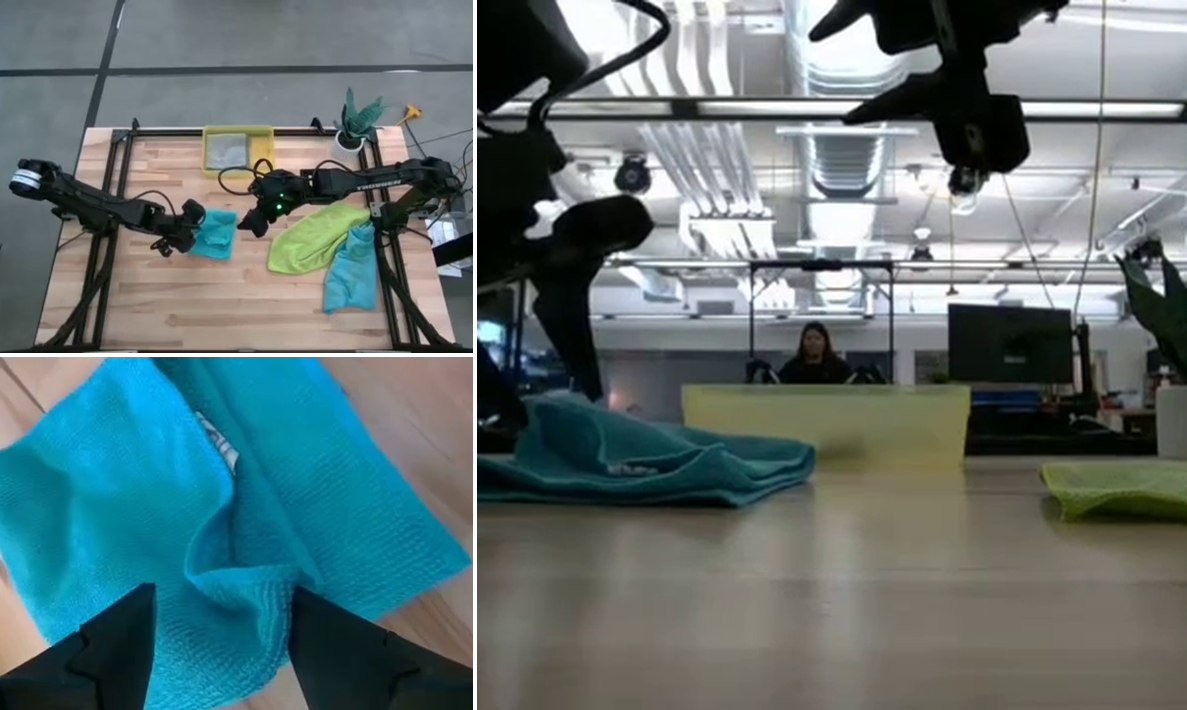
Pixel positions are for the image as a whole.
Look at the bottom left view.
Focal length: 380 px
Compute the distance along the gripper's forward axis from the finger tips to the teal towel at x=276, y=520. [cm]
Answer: 2.5
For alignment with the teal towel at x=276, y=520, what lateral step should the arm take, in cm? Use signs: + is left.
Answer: -2.0
